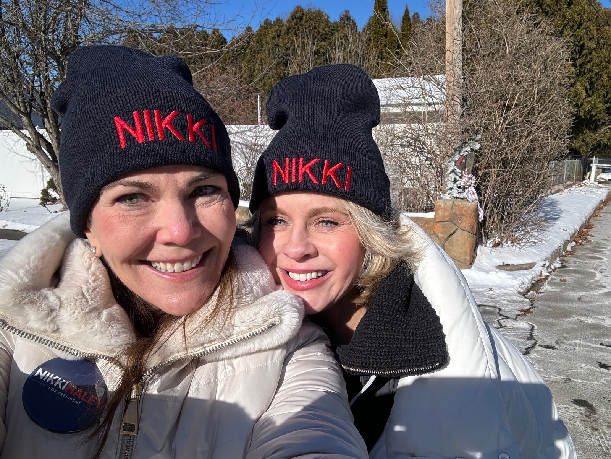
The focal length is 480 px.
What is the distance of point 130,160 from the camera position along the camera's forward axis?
1.36 m

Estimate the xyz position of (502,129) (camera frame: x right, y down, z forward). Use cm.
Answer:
(326, -165, 797)

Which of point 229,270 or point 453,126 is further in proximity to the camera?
point 453,126

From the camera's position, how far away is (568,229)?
9.89m

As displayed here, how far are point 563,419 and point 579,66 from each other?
69.0ft

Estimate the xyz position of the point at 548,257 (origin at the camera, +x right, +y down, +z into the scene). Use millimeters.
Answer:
(3888, 443, 7707)

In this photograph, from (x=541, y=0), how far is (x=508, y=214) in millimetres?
14445

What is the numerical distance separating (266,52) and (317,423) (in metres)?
22.4

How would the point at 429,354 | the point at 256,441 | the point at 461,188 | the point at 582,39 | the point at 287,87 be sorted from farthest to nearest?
the point at 582,39, the point at 461,188, the point at 287,87, the point at 429,354, the point at 256,441

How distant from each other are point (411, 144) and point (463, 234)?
229 cm

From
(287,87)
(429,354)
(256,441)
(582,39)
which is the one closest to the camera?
(256,441)

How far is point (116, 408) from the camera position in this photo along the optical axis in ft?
4.42

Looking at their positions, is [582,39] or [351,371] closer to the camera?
[351,371]

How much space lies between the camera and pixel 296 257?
1.89 metres

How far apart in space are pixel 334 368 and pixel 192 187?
79cm

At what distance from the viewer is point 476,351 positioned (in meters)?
1.59

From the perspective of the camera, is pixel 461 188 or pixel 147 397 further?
pixel 461 188

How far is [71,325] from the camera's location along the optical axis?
1.38m

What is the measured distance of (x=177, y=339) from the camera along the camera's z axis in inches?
56.3

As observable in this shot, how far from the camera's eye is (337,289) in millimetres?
1983

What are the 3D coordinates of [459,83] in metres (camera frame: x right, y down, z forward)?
(2.61, -2.47, 8.15)

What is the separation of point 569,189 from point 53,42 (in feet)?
60.5

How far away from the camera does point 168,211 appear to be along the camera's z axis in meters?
1.40
